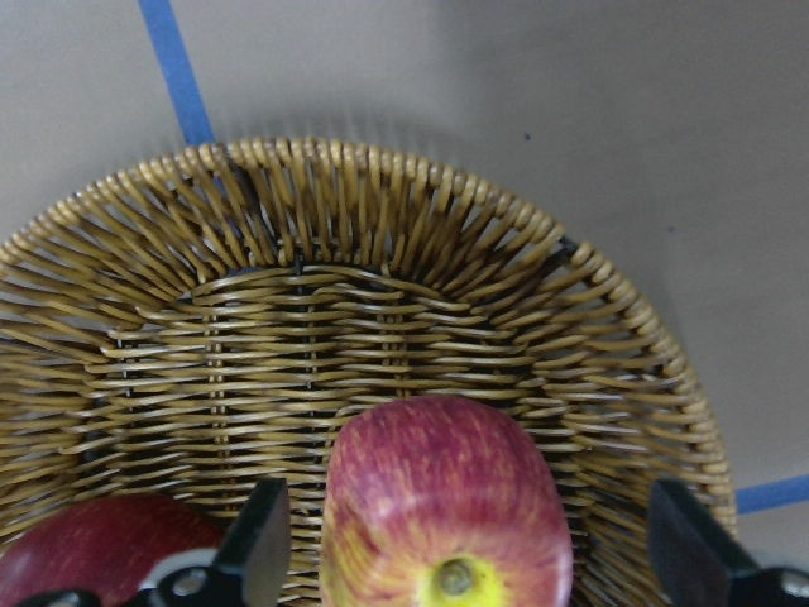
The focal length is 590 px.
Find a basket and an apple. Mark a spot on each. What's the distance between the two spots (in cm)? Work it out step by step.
Basket: pixel (206, 309), depth: about 19.0 cm
Apple: pixel (445, 512), depth: about 13.2 cm
Offset in the image plane: about 8.7 cm
Depth offset = 19.0 - 13.2 = 5.8 cm
Straight-line distance = sqrt(offset in the image plane^2 + depth offset^2) = sqrt(8.7^2 + 5.8^2) = 10.5 cm
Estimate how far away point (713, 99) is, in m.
0.181
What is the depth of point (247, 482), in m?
0.201
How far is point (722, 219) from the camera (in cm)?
18.7
